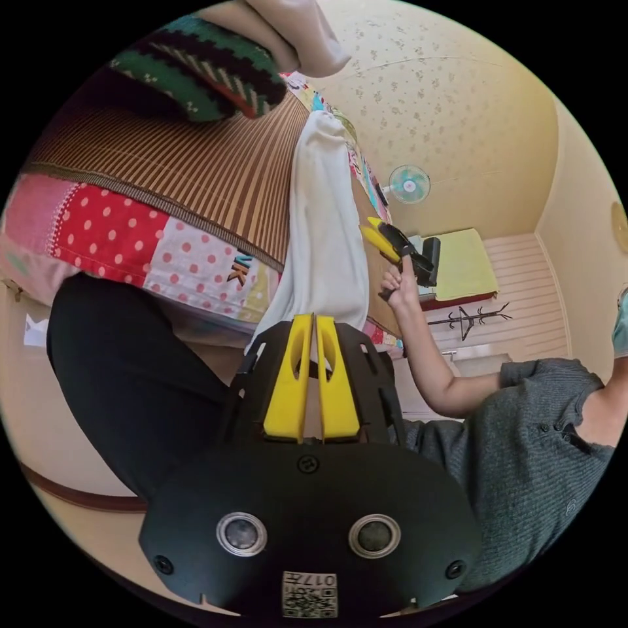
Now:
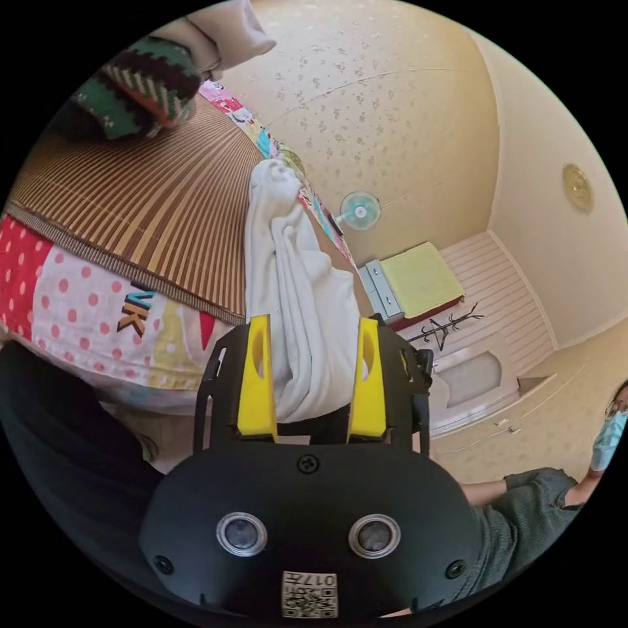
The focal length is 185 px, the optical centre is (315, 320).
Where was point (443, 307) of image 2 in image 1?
[474, 297]
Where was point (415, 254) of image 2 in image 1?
[458, 238]
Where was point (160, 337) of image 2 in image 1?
[254, 287]
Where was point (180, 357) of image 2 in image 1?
[264, 302]
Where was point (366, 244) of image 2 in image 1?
[411, 218]
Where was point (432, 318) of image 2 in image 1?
[461, 306]
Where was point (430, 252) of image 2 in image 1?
[473, 239]
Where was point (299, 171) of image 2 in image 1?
[352, 138]
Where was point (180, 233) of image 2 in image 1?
[264, 211]
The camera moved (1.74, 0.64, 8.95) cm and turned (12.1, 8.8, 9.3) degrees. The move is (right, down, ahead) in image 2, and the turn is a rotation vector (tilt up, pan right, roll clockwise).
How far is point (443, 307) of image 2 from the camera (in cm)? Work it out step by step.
In image 1: (474, 297)
Lens distortion: too large to triangulate
Depth by eye ~ 215.4 cm
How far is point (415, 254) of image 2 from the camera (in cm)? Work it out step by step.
In image 1: (458, 238)
Lens distortion: too large to triangulate
Depth by eye ~ 234.9 cm
